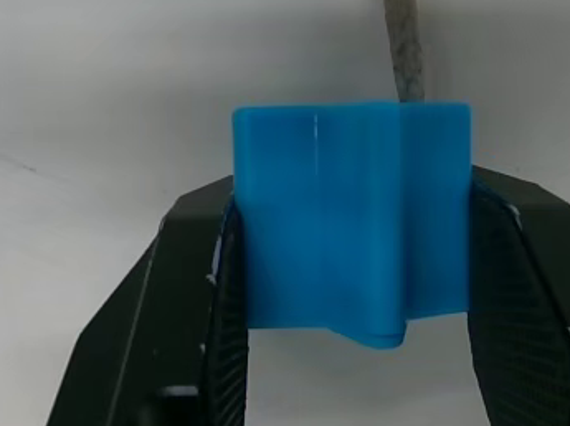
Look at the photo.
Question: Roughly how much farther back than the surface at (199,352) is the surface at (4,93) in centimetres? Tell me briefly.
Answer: Around 4.0 cm, I think.

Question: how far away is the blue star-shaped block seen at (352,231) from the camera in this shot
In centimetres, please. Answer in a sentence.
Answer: The depth is 7.9 cm.

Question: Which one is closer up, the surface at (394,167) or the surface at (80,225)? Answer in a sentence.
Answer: The surface at (394,167) is closer to the camera.

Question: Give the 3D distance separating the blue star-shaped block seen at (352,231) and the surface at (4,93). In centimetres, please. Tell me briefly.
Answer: About 6.2 cm apart.

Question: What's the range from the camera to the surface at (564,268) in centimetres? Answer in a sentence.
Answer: I'd say 6.8 cm.

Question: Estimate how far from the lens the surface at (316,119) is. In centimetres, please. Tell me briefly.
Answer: Depth: 8.0 cm.

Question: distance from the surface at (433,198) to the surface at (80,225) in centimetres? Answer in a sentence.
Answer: I'd say 5.6 cm.

